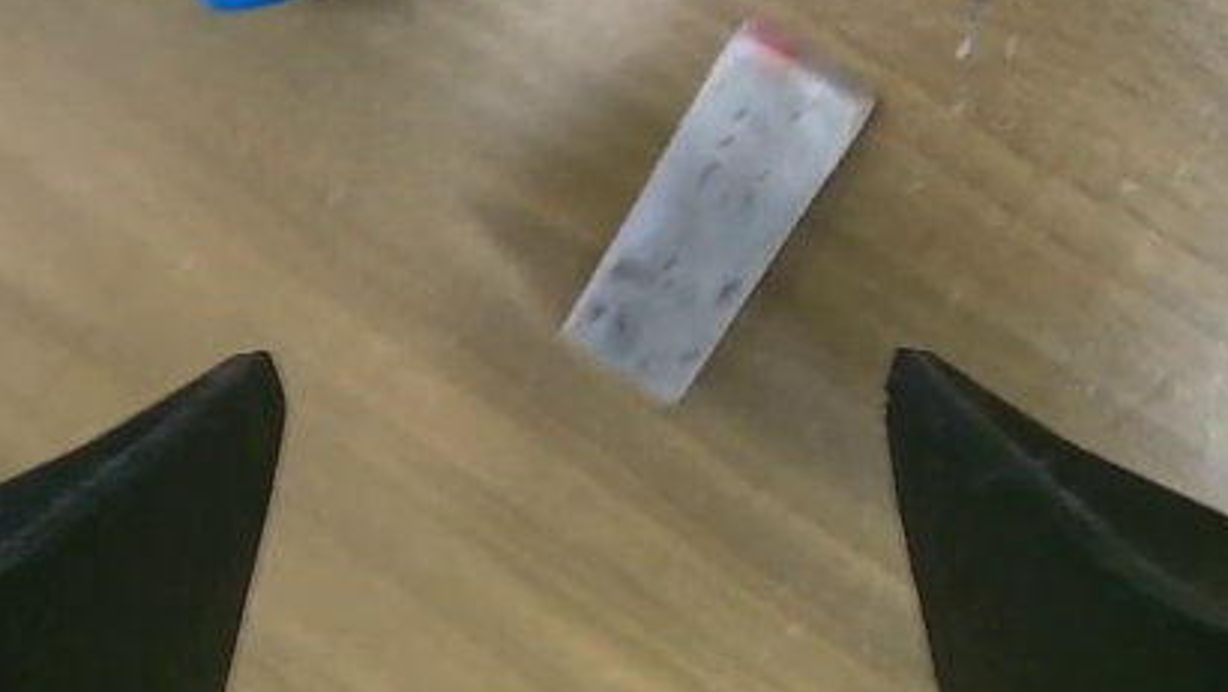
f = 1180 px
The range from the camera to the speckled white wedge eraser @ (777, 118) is 15 centimeters.
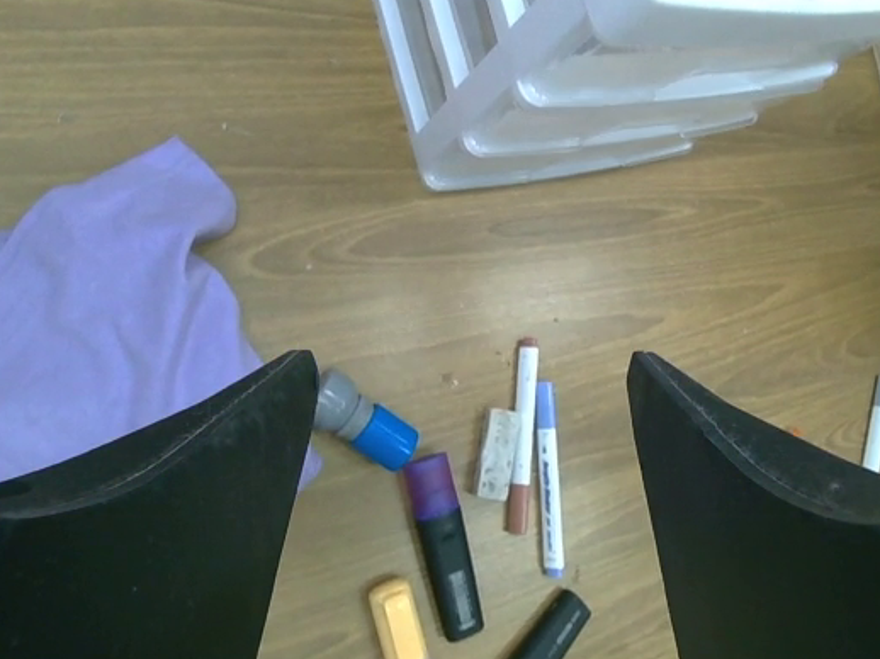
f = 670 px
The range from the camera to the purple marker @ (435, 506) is 38 centimeters.
